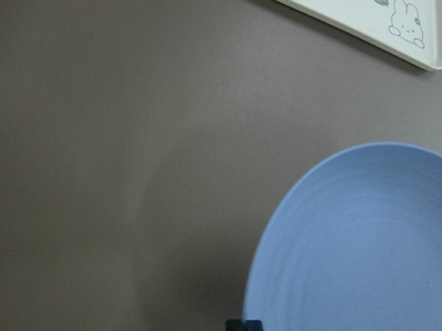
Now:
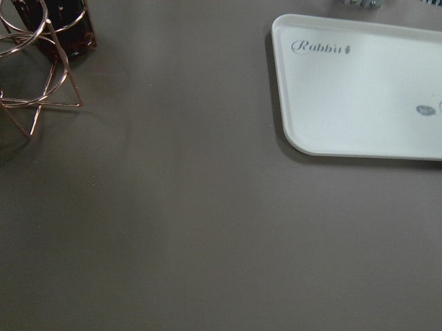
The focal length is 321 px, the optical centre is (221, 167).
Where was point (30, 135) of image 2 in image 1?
out of view
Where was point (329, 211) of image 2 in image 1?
[253, 48]
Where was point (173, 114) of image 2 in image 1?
out of view
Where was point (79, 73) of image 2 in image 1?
out of view
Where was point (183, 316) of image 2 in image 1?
[55, 88]
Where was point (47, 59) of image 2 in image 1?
out of view
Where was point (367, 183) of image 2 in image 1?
[300, 38]
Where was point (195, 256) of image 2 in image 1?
[88, 37]
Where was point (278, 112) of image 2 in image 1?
out of view
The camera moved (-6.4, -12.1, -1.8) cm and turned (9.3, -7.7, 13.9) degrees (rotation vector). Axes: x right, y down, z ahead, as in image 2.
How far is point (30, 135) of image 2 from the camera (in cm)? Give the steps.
Match in image 1: out of view, so can't triangulate
Depth ≈ 32.9 cm
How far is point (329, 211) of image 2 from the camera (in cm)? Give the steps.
Match in image 1: (253, 48)
Lens distortion: small
Without the rotation = (253, 48) rotated by (-9.3, 7.7, -13.9) degrees = (272, 93)
Parallax in y = 93 - 211 = -118 px
Pixels from centre = 93 - 167 = -74 px
Depth = (focal length * move down - pixels from centre * move ahead) / parallax = (321 * (-12.1) - (-74) * (-1.8)) / (-118) = (-3884.1 - 133.2) / (-118) = -4017.3 / (-118) = 34.0 cm
